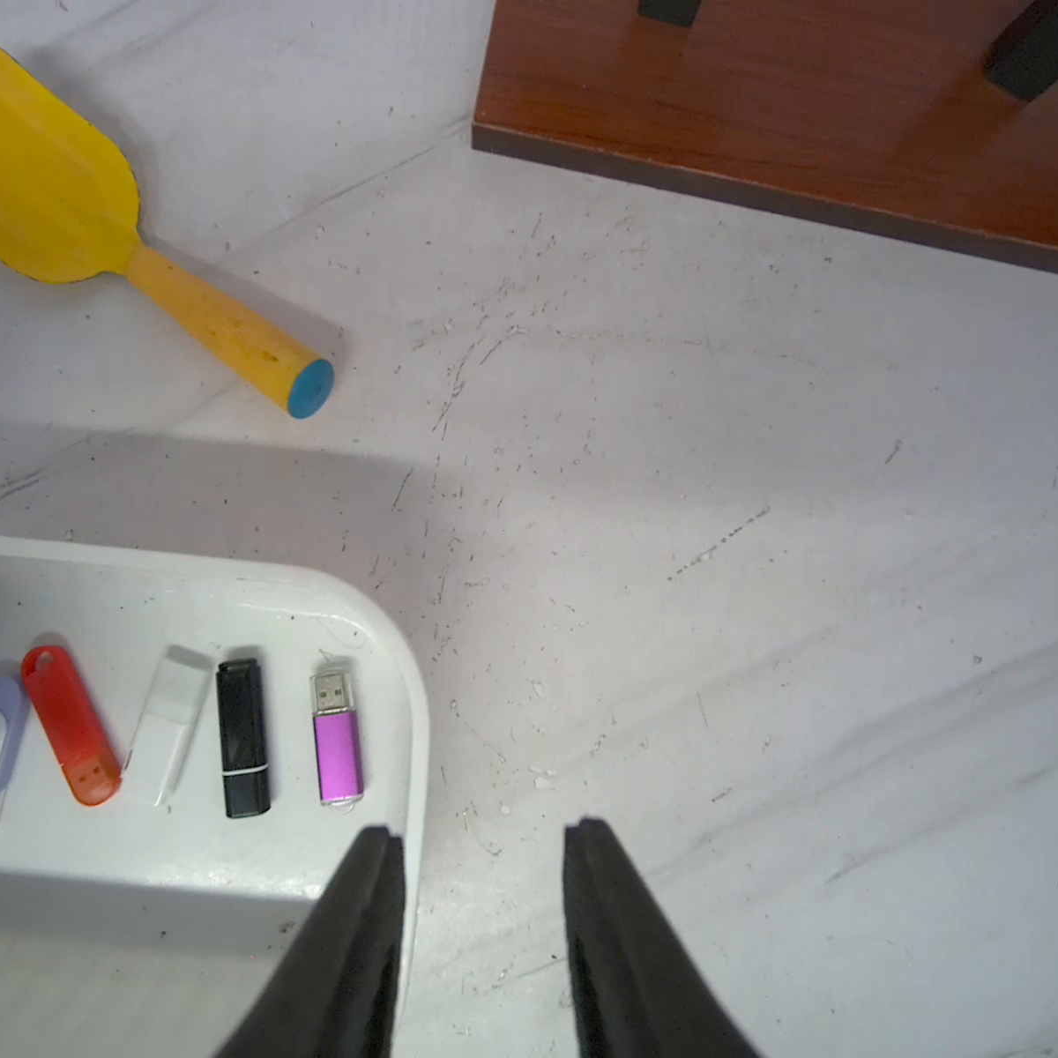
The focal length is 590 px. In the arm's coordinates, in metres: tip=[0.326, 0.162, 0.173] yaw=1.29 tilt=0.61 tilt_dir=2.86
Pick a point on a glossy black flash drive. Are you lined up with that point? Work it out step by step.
Glossy black flash drive: pixel (240, 674)
Going straight down, the gripper lands at: (482, 704)
Error right in the picture ≈ -0.098 m
Error up in the picture ≈ 0.012 m
Picture right, in the arm's axes = (cos(yaw), sin(yaw)) = (cos(1.29), sin(1.29)) = (0.277, 0.961)
Picture up, in the arm's axes = (-sin(yaw), cos(yaw)) = (-0.961, 0.277)
Move = error right · picture right + error up · picture up = -0.098 · (0.277, 0.961) + 0.012 · (-0.961, 0.277) = (-0.039, -0.091) m
New position = tip + move = (0.326, 0.162) + (-0.039, -0.091) = (0.287, 0.071) m
Length of the move = √((-0.039)² + (-0.091)²) = 0.099 m
Lined up (within 0.02 m)? 0.099 ≥ 0.02, so no
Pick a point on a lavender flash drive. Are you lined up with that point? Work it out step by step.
Lavender flash drive: pixel (334, 711)
Going straight down, the gripper lands at: (482, 704)
Error right in the picture ≈ -0.061 m
Error up in the picture ≈ -0.002 m
Picture right, in the arm's axes = (cos(yaw), sin(yaw)) = (cos(1.29), sin(1.29)) = (0.277, 0.961)
Picture up, in the arm's axes = (-sin(yaw), cos(yaw)) = (-0.961, 0.277)
Move = error right · picture right + error up · picture up = -0.061 · (0.277, 0.961) + (-0.002) · (-0.961, 0.277) = (-0.015, -0.059) m
New position = tip + move = (0.326, 0.162) + (-0.015, -0.059) = (0.311, 0.103) m
Length of the move = √((-0.015)² + (-0.059)²) = 0.061 m
Lined up (within 0.02 m)? 0.061 ≥ 0.02, so no
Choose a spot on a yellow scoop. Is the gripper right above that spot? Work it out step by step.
Yellow scoop: pixel (11, 167)
Going straight down, the gripper lands at: (482, 704)
Error right in the picture ≈ -0.208 m
Error up in the picture ≈ 0.214 m
Picture right, in the arm's axes = (cos(yaw), sin(yaw)) = (cos(1.29), sin(1.29)) = (0.277, 0.961)
Picture up, in the arm's axes = (-sin(yaw), cos(yaw)) = (-0.961, 0.277)
Move = error right · picture right + error up · picture up = -0.208 · (0.277, 0.961) + 0.214 · (-0.961, 0.277) = (-0.263, -0.141) m
New position = tip + move = (0.326, 0.162) + (-0.263, -0.141) = (0.063, 0.021) m
Length of the move = √((-0.263)² + (-0.141)²) = 0.298 m
Lined up (within 0.02 m)? 0.298 ≥ 0.02, so no
